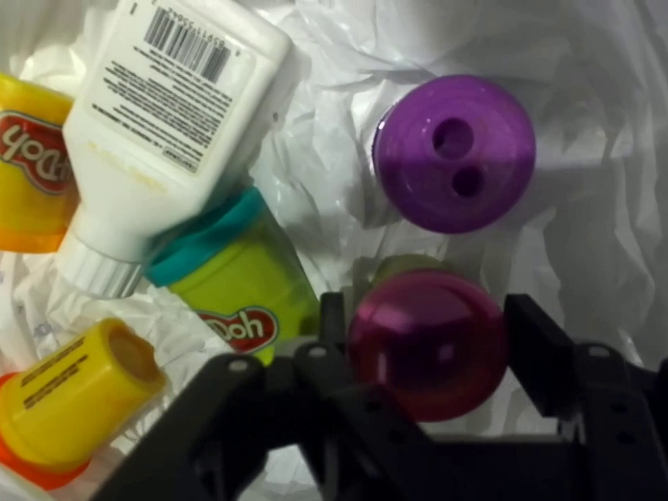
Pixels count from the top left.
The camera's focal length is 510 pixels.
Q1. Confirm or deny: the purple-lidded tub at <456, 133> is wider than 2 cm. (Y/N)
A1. Y

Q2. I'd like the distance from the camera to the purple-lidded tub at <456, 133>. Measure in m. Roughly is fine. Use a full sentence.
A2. The purple-lidded tub at <456, 133> appears at a camera distance of 0.14 m.

